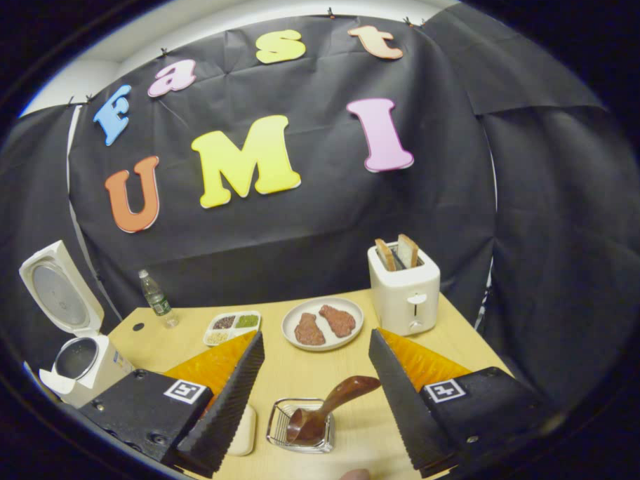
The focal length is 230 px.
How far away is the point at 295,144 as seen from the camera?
0.685 meters

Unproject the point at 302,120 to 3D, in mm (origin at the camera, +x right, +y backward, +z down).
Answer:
(-56, -667, -464)

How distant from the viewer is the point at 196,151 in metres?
0.671

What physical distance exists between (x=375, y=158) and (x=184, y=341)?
2.871 ft

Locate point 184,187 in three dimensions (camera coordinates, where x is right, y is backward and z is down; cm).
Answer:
(-49.0, -69.3, -22.0)

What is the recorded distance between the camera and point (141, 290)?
0.737 metres

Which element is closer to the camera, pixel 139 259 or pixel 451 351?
pixel 451 351

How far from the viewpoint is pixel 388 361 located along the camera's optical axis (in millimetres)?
101

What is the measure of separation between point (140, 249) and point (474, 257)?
1.363m

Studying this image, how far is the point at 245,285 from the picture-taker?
0.764 meters

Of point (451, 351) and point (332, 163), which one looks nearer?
point (451, 351)

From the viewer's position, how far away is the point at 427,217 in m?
0.729

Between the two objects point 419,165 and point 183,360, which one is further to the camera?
point 419,165

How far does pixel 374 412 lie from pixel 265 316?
43.5 cm

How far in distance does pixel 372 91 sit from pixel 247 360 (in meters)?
0.901

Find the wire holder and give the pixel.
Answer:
(324,448)

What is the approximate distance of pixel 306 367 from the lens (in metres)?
0.389

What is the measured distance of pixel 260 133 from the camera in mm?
675
